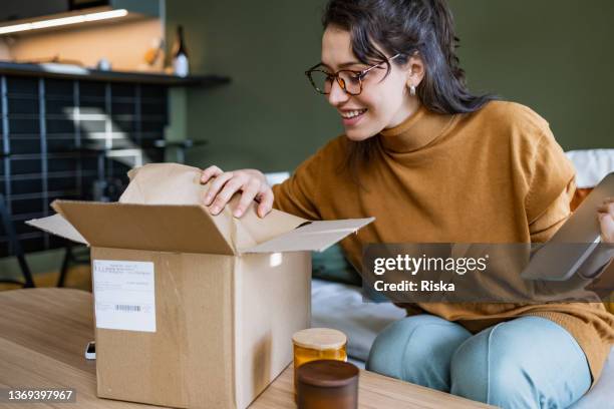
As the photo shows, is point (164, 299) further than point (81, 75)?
No

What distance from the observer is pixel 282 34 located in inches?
130

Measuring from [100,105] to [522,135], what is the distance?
10.1 ft

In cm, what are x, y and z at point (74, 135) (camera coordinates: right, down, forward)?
(-142, -42, 358)

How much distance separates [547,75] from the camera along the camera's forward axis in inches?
92.6

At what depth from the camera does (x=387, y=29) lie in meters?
1.15

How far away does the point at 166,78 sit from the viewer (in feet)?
11.5

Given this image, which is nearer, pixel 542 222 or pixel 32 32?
pixel 542 222

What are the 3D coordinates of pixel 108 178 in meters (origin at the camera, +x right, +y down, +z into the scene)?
(-1.26, -0.16, 3.74)

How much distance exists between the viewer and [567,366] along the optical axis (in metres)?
1.02

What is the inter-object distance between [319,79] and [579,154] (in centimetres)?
164

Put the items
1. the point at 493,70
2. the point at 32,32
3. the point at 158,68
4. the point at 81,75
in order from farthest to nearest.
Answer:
the point at 32,32 → the point at 158,68 → the point at 81,75 → the point at 493,70

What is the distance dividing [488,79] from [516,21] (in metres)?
0.26

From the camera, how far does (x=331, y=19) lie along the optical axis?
1.18 m

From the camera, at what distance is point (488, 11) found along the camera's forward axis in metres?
2.47

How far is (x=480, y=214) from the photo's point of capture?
3.96 ft

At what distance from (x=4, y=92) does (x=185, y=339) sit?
9.78 ft

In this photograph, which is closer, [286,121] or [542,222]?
[542,222]

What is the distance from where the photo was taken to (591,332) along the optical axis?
1.09 m

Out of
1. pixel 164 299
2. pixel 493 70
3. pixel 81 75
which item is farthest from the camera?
pixel 81 75

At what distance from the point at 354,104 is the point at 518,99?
152 centimetres

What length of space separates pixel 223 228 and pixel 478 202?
0.62 meters

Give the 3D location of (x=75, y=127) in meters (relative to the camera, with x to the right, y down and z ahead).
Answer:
(-1.41, -0.47, 3.57)
